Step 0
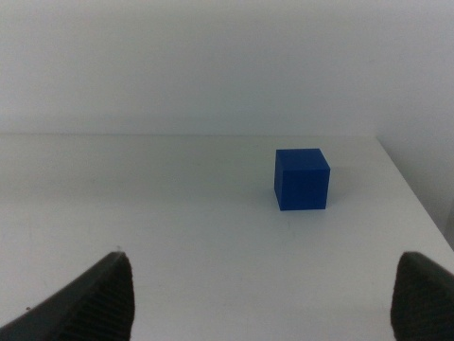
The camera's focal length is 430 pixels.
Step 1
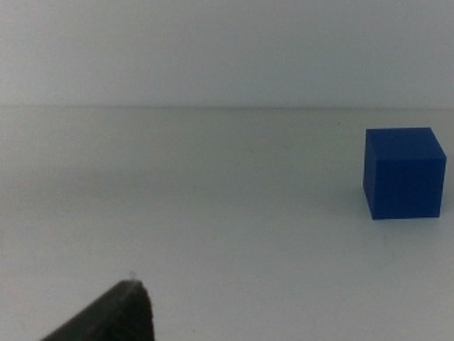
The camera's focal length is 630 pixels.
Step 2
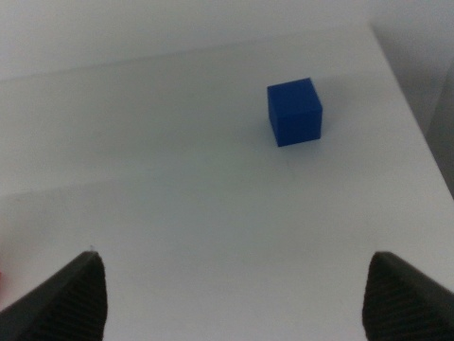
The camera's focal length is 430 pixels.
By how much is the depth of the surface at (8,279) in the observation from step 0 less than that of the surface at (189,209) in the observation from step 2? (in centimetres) 10.1 cm
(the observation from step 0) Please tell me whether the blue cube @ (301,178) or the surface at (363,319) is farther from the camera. the blue cube @ (301,178)
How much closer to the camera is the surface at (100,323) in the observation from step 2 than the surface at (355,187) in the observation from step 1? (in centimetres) 39.0 cm
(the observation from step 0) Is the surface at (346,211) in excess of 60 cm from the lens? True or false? false
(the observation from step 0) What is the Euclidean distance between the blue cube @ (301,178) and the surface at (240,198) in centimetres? about 8.0 cm
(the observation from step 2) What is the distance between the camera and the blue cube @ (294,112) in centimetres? about 46.8 cm
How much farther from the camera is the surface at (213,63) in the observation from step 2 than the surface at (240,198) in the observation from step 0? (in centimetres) 12.1 cm
